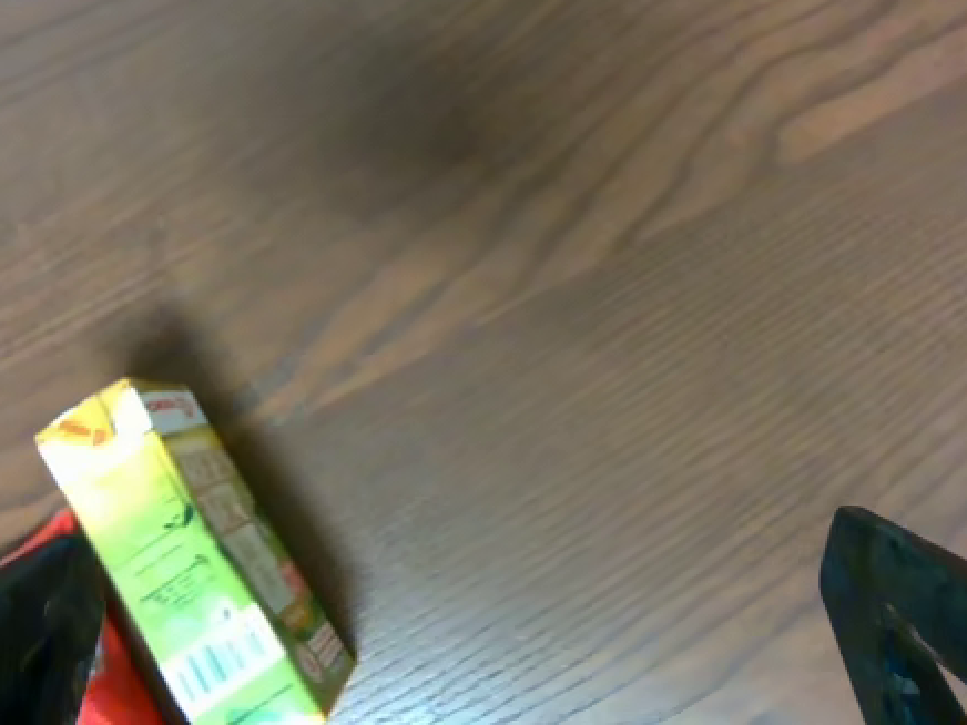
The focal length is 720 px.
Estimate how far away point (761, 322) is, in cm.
29.1
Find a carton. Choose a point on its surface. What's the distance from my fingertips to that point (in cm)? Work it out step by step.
Where the fingertips would meet: at (442, 587), depth ≈ 9.5 cm
Carton: at (196, 559), depth ≈ 23.3 cm
Forward = object depth - fingertip depth = 23.3 - 9.5 = 13.8 cm
Right of the fingertips ≈ -8.0 cm
Down from the fingertips ≈ 4.2 cm
Straight-line distance = √(forward² + right² + down²) = √(13.8² + (-8.0)² + 4.2²) = 16.5 cm
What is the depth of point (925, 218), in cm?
29.4
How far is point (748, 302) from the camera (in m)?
0.293
